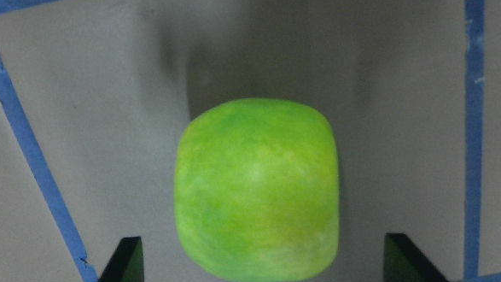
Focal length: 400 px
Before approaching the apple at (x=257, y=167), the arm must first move 0.1 inches to the left and 1.3 inches up.
